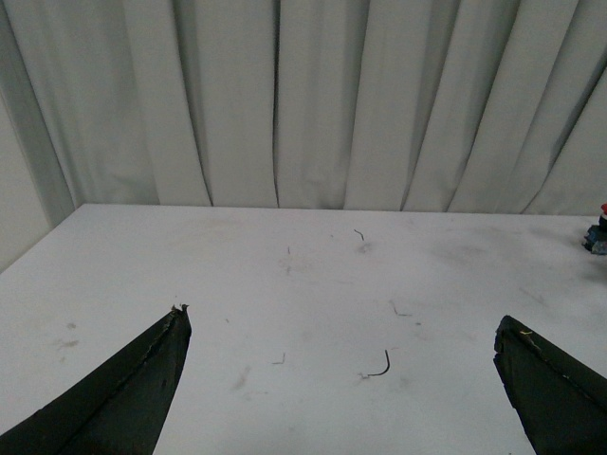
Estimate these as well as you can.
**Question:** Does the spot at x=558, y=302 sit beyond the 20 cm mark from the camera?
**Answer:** yes

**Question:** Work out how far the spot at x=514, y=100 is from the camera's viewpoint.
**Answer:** 56 cm

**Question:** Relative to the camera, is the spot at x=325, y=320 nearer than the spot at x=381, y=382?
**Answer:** no

